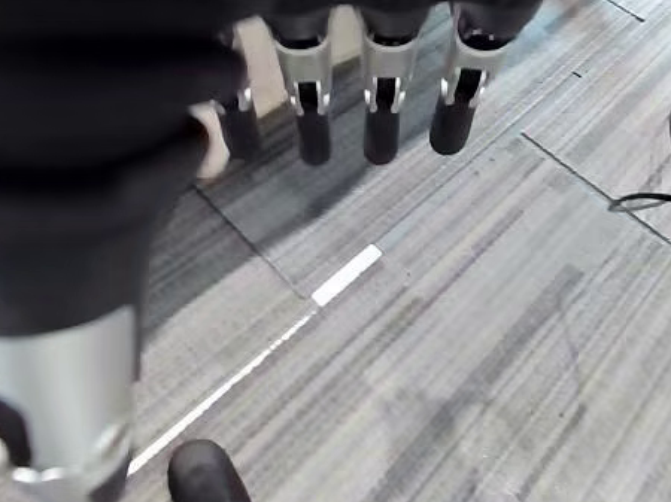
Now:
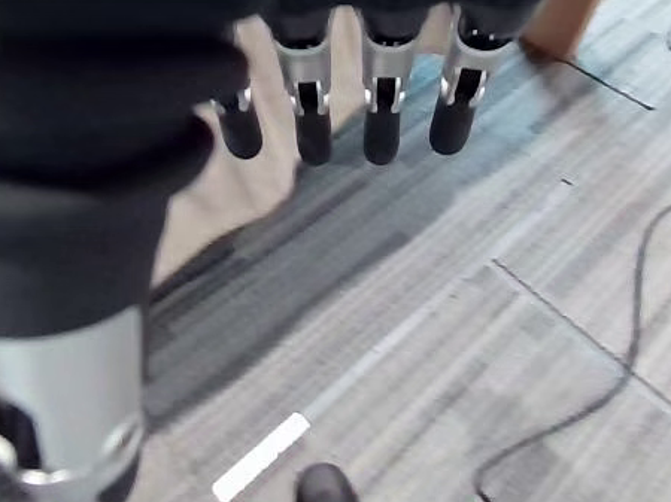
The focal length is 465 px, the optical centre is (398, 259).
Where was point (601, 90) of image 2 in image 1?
on the gripper
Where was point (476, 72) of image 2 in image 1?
on the gripper
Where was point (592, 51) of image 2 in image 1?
on the gripper
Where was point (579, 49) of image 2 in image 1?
on the gripper
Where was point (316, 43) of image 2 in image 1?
on the gripper
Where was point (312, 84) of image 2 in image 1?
on the gripper
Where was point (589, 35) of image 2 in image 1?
on the gripper
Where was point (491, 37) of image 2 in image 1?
on the gripper
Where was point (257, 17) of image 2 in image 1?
on the gripper
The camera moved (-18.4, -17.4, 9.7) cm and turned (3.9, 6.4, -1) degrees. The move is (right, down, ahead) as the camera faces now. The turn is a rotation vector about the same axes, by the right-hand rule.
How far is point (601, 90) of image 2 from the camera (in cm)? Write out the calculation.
Match in image 1: it moves with the camera, so can't triangulate
Depth by eye ≈ 6.2 cm
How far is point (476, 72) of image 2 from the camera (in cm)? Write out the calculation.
Match in image 1: it moves with the camera, so can't triangulate
Depth by eye ≈ 15.6 cm
